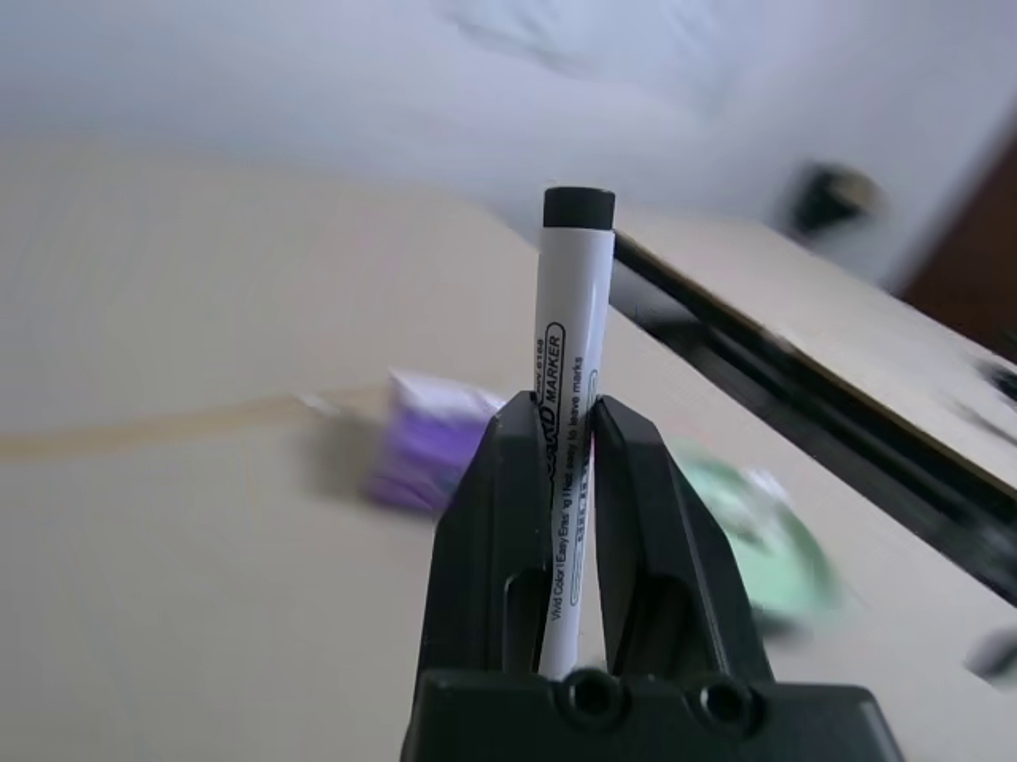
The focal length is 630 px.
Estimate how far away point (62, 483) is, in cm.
38.2
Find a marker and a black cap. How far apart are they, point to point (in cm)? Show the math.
Marker: pixel (577, 237), depth: about 11.5 cm
Black cap: pixel (569, 207), depth: about 11.4 cm
Gap across the image: about 0.6 cm
Depth gap = 11.5 - 11.4 = 0.1 cm
Straight-line distance = sqrt(gap across the image^2 + depth gap^2) = sqrt(0.6^2 + 0.1^2) = 0.6 cm
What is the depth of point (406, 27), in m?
1.044
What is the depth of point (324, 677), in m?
0.344
